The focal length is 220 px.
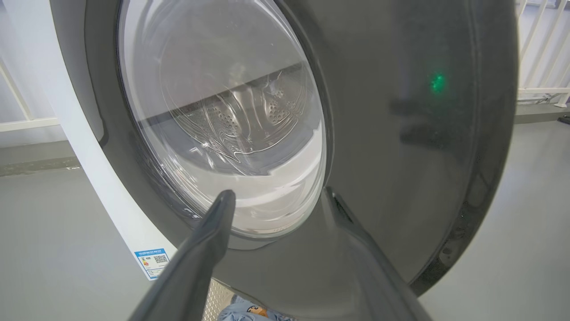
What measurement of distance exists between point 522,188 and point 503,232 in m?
0.34

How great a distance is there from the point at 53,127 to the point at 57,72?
1195mm

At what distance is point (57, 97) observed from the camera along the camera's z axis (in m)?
0.31

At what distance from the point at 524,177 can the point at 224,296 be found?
4.189 feet

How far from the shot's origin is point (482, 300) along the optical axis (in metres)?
0.49

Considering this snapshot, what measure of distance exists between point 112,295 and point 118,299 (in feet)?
0.08

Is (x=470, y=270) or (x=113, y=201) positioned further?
(x=470, y=270)

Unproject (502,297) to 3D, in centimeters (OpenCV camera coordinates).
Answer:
(52.3, 33.6, 49.1)

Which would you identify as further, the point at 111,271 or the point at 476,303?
the point at 111,271

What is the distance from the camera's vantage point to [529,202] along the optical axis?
0.77 metres

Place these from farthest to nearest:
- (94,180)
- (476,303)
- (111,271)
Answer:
(111,271) > (476,303) > (94,180)

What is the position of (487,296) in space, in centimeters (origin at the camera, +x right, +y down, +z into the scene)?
(48.6, 33.4, 49.5)

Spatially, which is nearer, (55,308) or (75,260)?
(55,308)

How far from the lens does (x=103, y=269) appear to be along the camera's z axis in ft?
1.91

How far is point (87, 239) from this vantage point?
0.67 m

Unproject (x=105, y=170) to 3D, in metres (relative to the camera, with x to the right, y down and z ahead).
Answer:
(-0.316, 0.023, 0.374)

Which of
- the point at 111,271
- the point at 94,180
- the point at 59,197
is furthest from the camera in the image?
the point at 59,197

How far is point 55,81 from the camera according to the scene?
29.6 centimetres

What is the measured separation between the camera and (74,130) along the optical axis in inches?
13.18

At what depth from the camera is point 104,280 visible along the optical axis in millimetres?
552

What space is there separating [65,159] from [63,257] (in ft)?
2.07

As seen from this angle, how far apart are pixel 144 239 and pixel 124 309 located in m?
0.20

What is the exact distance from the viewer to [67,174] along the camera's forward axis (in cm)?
99.6
